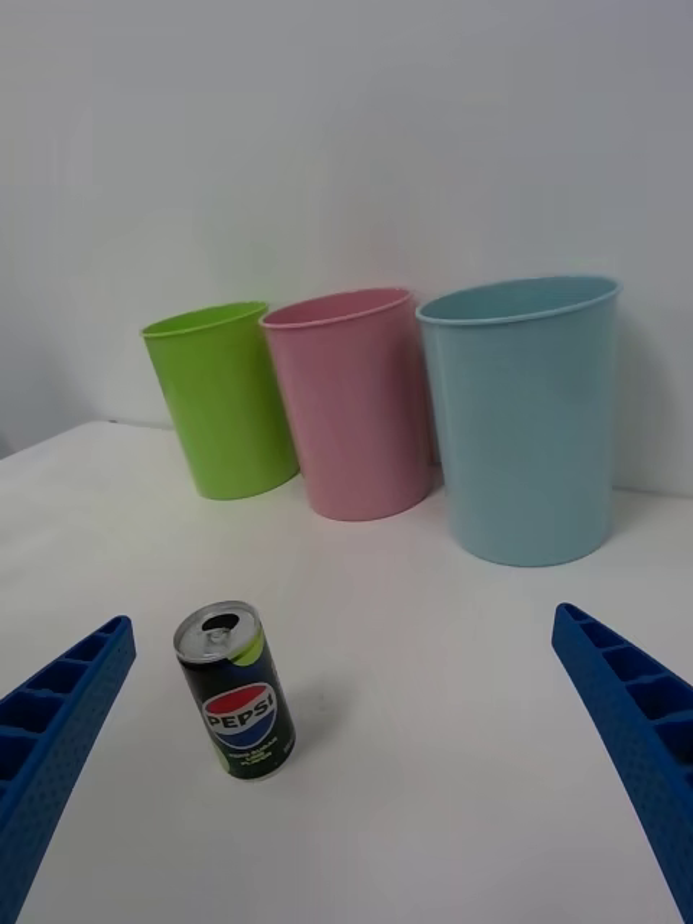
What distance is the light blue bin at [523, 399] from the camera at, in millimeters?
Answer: Close to 431 mm.
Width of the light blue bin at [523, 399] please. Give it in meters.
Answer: Probably around 0.142 m.
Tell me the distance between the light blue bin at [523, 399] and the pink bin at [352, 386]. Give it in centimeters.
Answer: About 18.1 cm, straight-line.
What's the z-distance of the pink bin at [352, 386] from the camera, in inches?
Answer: The pink bin at [352, 386] sits about 21.9 in away.
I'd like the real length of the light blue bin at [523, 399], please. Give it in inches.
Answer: About 10.5 in, I think.
